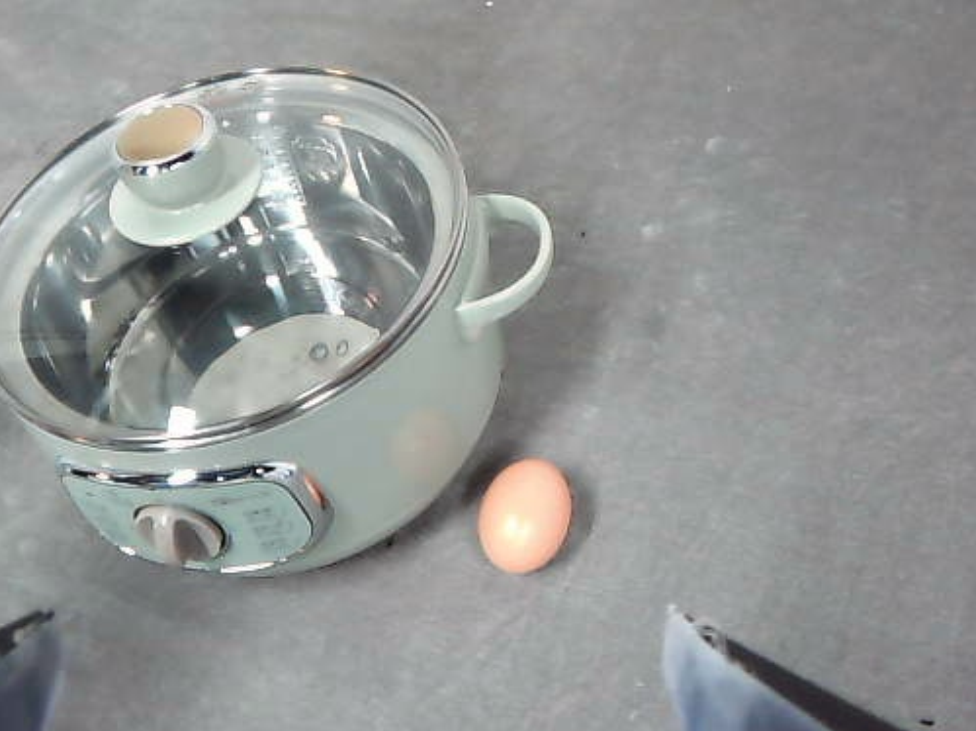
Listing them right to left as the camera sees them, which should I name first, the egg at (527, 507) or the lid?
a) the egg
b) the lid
a
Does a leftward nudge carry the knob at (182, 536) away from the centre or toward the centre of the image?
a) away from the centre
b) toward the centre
a
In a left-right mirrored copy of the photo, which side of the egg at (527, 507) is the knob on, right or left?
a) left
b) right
b
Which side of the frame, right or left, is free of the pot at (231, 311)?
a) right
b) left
a
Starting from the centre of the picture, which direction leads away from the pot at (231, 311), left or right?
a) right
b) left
a
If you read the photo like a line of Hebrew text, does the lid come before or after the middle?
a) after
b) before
a
